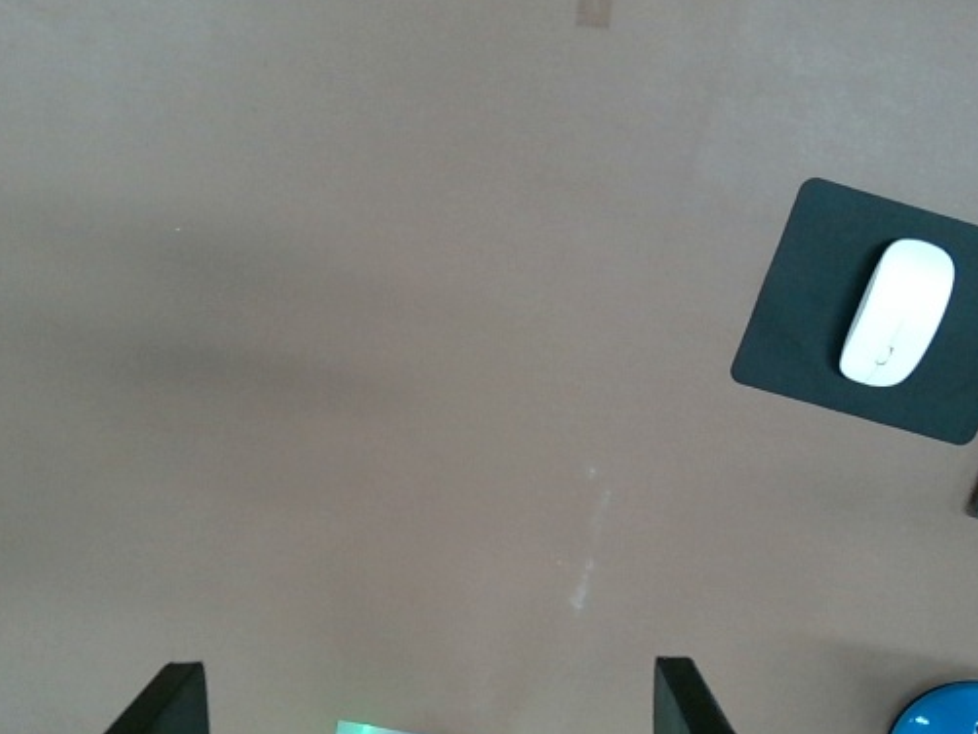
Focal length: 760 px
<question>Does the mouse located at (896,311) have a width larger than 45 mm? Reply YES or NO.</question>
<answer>YES</answer>
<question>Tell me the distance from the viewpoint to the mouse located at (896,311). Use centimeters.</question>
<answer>Roughly 54.5 cm.</answer>
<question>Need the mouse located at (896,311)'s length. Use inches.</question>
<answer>It measures roughly 4.4 in.</answer>
